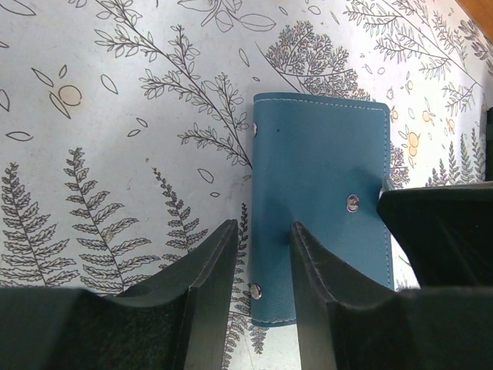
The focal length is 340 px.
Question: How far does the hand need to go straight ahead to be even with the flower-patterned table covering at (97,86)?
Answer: The axial distance from the jaws to the flower-patterned table covering at (97,86) is 2.6 cm.

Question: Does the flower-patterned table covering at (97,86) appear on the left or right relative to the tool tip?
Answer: With respect to the fingers, the flower-patterned table covering at (97,86) is located on the left.

